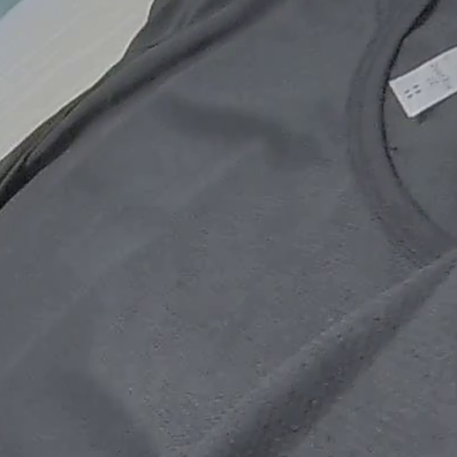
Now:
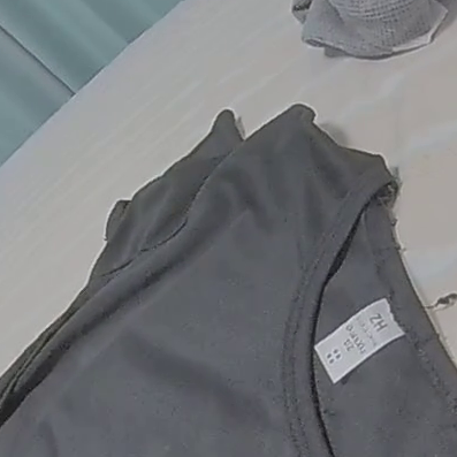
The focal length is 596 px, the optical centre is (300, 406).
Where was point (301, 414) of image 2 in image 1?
[365, 149]
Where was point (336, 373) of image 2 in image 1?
[413, 108]
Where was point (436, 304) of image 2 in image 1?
out of view
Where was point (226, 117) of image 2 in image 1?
out of view
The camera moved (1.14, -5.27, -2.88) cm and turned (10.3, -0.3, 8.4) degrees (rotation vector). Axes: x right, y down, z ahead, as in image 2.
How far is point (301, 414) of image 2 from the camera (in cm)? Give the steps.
Same point in image 1: (365, 149)
Lens distortion: too large to triangulate
Depth by eye ≈ 21.7 cm
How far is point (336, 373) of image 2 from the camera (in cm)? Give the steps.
Same point in image 1: (413, 108)
Lens distortion: too large to triangulate
Depth by eye ≈ 21.7 cm
